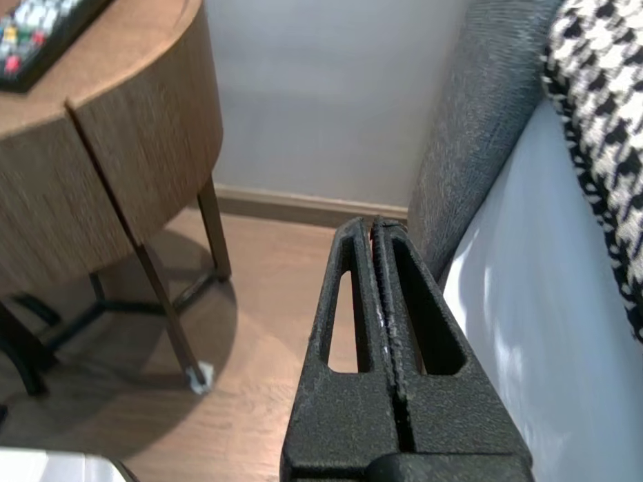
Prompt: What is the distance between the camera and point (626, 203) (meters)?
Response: 0.206 meters.

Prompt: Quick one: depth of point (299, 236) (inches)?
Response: I'd estimate 37.1 inches.

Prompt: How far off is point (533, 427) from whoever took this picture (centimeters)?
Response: Somewhere near 28.6 centimeters.

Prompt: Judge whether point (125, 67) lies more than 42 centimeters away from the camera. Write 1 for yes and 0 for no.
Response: 0

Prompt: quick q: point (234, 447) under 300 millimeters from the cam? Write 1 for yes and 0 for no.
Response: 0

